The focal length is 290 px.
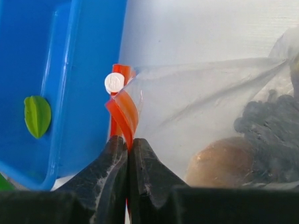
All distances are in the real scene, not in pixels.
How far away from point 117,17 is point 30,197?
0.487m

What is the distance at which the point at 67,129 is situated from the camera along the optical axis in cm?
41.7

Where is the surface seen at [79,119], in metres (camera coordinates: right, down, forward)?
(-0.108, 0.012, 0.435)

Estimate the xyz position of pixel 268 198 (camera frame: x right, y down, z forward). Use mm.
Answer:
(14, 10, 35)

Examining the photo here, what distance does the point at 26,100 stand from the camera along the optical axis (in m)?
0.621

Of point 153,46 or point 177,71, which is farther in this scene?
point 153,46

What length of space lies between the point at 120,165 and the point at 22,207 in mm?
73

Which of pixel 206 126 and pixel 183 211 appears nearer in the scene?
pixel 183 211

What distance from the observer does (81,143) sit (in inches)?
17.66

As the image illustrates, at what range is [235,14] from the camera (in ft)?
1.245

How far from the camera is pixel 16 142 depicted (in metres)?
0.615

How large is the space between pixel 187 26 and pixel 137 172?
14.42 inches

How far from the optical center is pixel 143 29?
1.575ft

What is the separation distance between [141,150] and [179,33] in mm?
344

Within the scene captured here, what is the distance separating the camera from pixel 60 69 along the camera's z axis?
2.077ft

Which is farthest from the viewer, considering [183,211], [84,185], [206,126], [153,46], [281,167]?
[153,46]

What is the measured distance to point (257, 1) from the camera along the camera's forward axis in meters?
0.361
